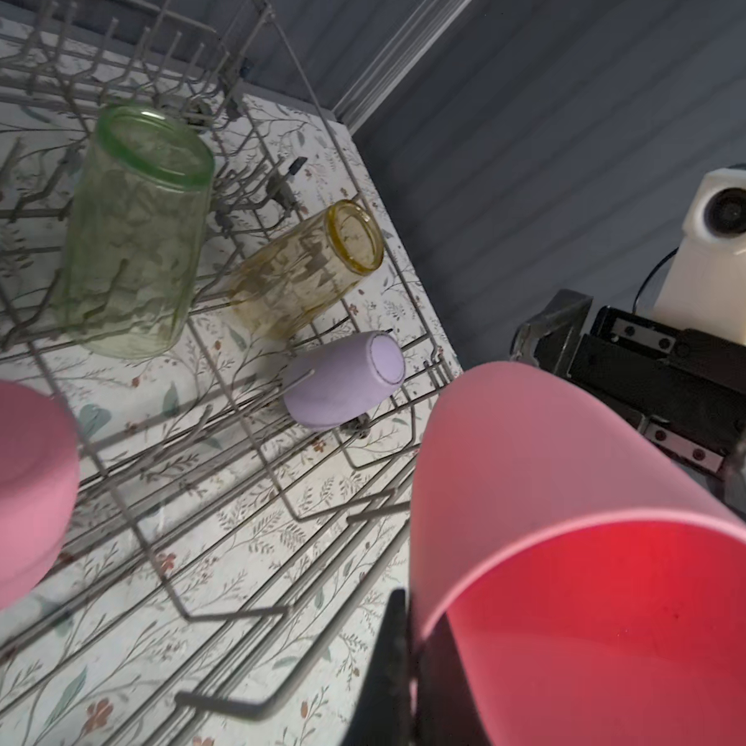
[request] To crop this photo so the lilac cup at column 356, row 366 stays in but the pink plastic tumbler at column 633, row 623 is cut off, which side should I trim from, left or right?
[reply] right
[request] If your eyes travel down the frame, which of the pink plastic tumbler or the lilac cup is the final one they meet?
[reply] the pink plastic tumbler
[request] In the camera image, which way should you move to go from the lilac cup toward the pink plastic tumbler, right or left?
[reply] right
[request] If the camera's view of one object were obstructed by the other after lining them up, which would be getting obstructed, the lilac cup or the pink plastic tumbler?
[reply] the lilac cup
